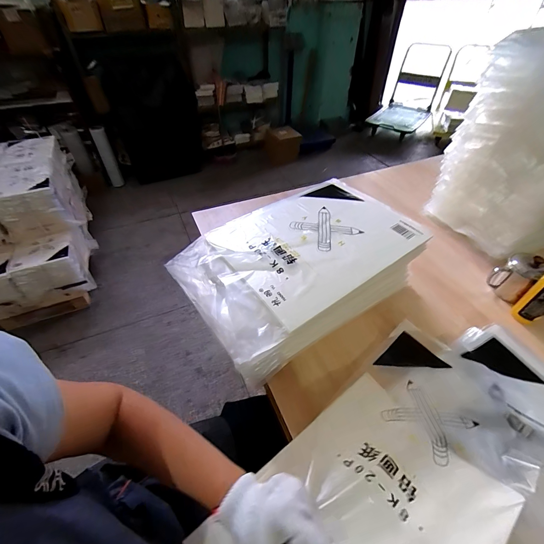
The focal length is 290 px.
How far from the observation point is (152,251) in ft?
6.01

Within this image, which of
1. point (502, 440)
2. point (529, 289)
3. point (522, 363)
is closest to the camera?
point (502, 440)

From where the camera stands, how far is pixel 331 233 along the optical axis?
57.4 cm

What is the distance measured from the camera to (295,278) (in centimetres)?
49.3

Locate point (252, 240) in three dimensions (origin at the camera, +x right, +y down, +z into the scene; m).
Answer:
(-0.036, -0.060, 0.557)

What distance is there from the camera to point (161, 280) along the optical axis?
167.8cm

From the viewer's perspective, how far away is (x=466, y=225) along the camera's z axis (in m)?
0.83

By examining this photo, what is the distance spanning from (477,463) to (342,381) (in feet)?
0.72

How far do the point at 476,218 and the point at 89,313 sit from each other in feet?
5.66

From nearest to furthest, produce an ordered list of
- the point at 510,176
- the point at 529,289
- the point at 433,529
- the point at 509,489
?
1. the point at 433,529
2. the point at 509,489
3. the point at 529,289
4. the point at 510,176

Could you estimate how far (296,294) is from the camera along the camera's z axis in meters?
0.47

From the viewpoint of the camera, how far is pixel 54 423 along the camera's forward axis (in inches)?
9.35

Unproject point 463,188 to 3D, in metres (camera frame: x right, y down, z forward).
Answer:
(0.534, -0.233, 0.813)

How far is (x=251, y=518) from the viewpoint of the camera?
301 millimetres

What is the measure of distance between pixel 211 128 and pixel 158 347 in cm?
194.4

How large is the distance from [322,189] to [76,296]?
1431mm

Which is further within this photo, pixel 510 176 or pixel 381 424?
pixel 510 176

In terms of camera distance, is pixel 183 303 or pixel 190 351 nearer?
pixel 190 351

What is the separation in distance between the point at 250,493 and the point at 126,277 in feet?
5.32

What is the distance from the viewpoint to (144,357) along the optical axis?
56.20 inches

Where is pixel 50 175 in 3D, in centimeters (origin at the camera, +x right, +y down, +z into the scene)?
(-116.1, -50.5, 152.8)

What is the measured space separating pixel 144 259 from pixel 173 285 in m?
0.32

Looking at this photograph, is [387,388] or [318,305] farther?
[387,388]
